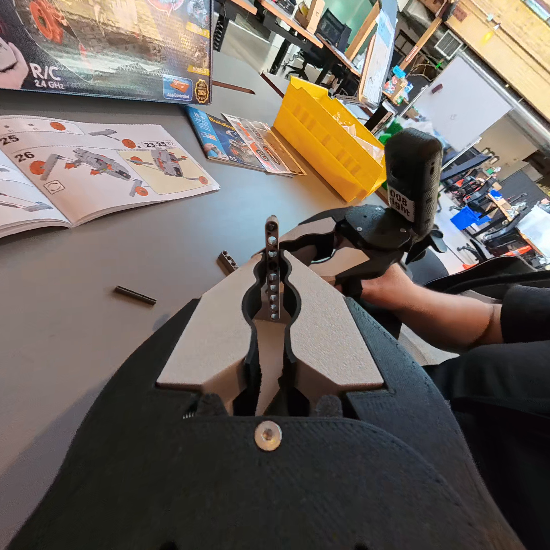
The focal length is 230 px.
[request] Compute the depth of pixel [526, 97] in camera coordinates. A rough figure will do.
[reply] Approximately 469 centimeters
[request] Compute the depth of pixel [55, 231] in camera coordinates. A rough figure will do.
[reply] Approximately 19 centimeters
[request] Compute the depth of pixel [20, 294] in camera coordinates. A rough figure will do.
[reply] Approximately 15 centimeters
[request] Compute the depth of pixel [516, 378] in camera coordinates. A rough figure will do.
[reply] Approximately 23 centimeters
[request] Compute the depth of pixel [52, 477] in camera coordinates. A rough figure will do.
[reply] Approximately 12 centimeters
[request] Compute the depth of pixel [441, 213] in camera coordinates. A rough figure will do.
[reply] Approximately 423 centimeters
